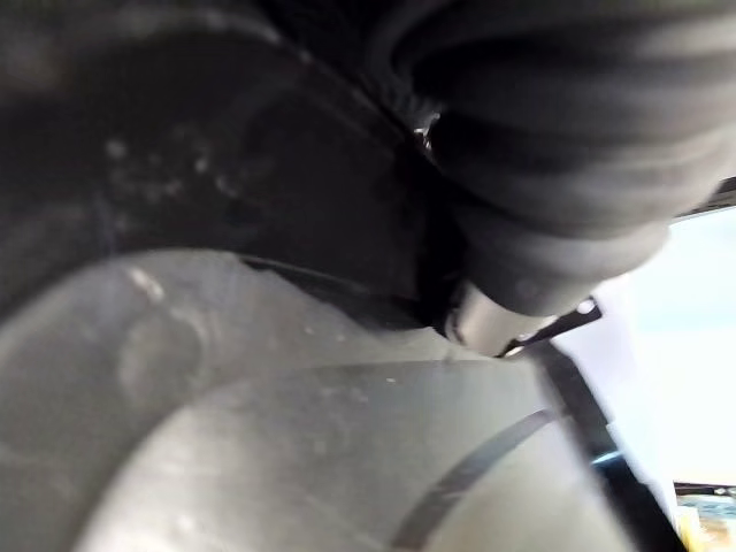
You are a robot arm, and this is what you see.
Query: Does the camera see the point at column 77, row 316 at a greater distance than the point at column 138, row 432? Answer yes or no.
Result: no
Query: Tell me the distance from the viewpoint to the point at column 409, row 43. Measure in meters. A rough figure will do.
Result: about 0.07 m
Query: I need to know which of the point at column 255, row 413 and the point at column 119, row 175 is farther from the camera.
Result: the point at column 255, row 413
Query: Along the viewing direction, how far away is the point at column 14, row 326, in meters? A rough figure will do.
Result: about 0.08 m
